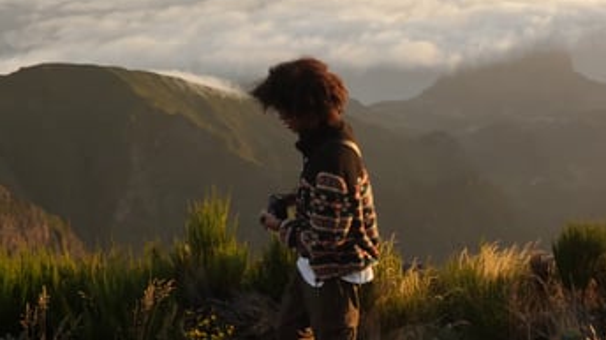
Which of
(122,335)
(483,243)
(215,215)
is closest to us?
(122,335)

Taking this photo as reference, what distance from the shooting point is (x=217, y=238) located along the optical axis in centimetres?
747

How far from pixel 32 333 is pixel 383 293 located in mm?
2644

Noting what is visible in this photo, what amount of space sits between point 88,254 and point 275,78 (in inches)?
130

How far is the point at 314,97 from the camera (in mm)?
4864

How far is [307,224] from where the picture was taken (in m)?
5.02

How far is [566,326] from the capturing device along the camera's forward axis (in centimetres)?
720

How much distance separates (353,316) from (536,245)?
161 inches

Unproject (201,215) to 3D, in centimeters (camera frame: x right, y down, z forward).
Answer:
(-82, 38, 748)

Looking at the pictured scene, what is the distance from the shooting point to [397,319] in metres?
7.14

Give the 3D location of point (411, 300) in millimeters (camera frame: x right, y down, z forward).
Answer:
(878, 1055, 7291)

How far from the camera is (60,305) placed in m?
6.77

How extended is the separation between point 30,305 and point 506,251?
4.49m

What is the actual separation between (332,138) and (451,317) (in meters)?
3.15

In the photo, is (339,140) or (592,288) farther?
(592,288)

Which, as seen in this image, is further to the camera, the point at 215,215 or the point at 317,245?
the point at 215,215

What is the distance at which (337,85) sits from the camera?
4.97m

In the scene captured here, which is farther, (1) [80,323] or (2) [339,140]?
(1) [80,323]

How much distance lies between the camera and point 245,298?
284 inches

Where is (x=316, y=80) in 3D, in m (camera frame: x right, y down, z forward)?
(0.07, -0.48, 4.88)

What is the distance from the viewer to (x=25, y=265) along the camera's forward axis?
7.24m

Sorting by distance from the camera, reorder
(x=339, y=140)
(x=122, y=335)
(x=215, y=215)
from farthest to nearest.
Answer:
(x=215, y=215) → (x=122, y=335) → (x=339, y=140)

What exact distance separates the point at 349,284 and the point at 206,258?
2.54 meters
